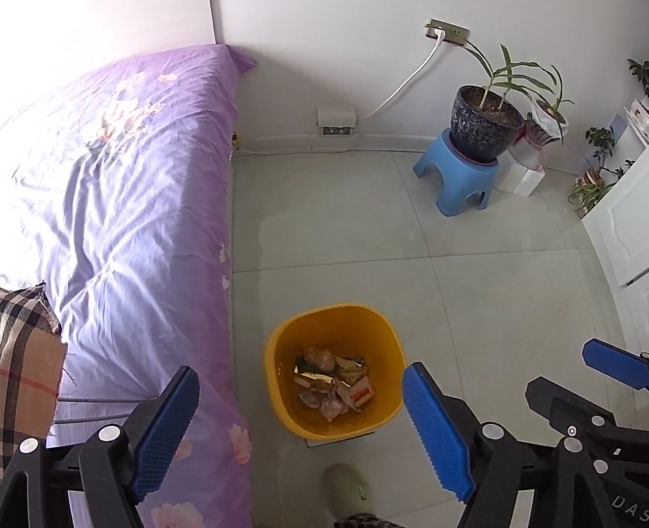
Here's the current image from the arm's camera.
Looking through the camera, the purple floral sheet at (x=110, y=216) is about 44.1 centimetres away.
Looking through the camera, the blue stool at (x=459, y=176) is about 98.3 centimetres away.
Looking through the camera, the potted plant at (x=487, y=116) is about 80.9 centimetres away.
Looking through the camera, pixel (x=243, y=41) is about 76.0 centimetres away.
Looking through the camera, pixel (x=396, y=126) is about 116.1 centimetres away.
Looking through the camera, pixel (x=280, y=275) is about 94.1 centimetres away.
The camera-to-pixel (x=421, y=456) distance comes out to 71.5 centimetres.
